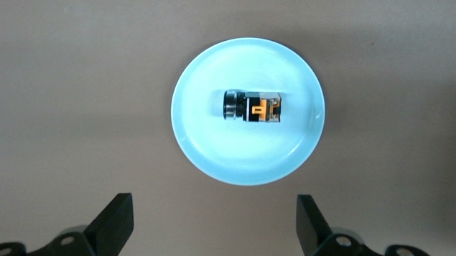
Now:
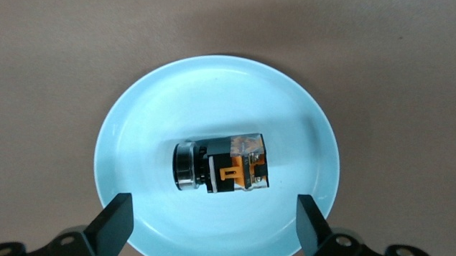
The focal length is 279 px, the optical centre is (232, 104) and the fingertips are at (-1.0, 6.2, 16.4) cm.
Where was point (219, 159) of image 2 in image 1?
[253, 100]
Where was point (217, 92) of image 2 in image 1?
[254, 62]
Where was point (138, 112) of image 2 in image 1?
[204, 68]
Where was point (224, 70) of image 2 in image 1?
[261, 49]
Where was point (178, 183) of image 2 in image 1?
[225, 113]
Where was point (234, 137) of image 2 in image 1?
[261, 92]
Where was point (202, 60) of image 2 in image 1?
[248, 40]
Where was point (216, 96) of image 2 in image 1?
[253, 64]
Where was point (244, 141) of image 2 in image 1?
[267, 94]
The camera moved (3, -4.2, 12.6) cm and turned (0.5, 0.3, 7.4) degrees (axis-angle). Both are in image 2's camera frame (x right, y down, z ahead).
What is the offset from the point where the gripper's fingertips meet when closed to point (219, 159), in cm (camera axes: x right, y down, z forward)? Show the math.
Same point in image 1: (253, 100)
Lens distortion: small
With the camera's turn undone = (253, 100) rotated by (-0.5, -0.3, -7.4) degrees = (251, 100)
Shift in y = 100 - 159 = -59 px
Pixels from centre = 100 - 104 = -4 px
Depth = (focal length · move down - pixels from centre · move ahead) / shift = (279 · (-4.2) - (-4) · 12.6) / (-59) = (-1171.8 - (-50.4)) / (-59) = -1121.4 / (-59) = 19.0 cm
Right of the camera = (x - centre x) · depth / focal length = (219 - 232) · 19.0 / 279 = -0.9 cm
Down from the camera = (y - centre y) · depth / focal length = (159 - 104) · 19.0 / 279 = 3.7 cm
Offset = (right, down, depth) - fingertips = (-0.9, 3.7, 19.0) - (-1.0, 6.2, 16.4) = (0.1, -2.5, 2.6) cm
Between the fingers? no
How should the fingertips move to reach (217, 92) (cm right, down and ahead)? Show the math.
Same point in image 1: (254, 62)
Lens distortion: small
With the camera's turn undone = (254, 62) rotated by (-0.5, -0.3, -7.4) degrees = (247, 62)
Shift in x = 247 - 217 = 30 px
Pixels from centre = 247 - 232 = 15 px
Depth = (focal length · move right - pixels from centre · move ahead) / shift = (279 · 3 - 15 · 12.6) / 30 = (837 - 189) / 30 = 648 / 30 = 21.6 cm
Right of the camera = (x - centre x) · depth / focal length = (217 - 232) · 21.6 / 279 = -1.2 cm
Down from the camera = (y - centre y) · depth / focal length = (92 - 104) · 21.6 / 279 = -0.9 cm
Offset = (right, down, depth) - fingertips = (-1.2, -0.9, 21.6) - (-1.0, 6.2, 16.4) = (-0.2, -7.1, 5.2) cm
Between the fingers? no
